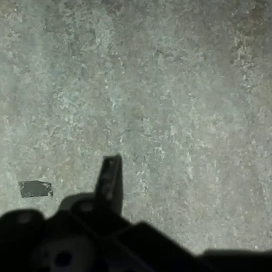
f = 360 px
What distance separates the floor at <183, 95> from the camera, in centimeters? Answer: I'd estimate 87.2 centimeters.
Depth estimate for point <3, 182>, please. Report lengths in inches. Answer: It's about 40.8 inches away.
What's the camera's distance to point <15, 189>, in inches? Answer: I'd estimate 40.7 inches.
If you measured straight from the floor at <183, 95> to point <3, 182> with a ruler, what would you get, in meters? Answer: approx 0.567 meters
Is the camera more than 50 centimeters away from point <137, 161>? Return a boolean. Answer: True
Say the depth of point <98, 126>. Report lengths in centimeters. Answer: About 93.5 centimeters from the camera.
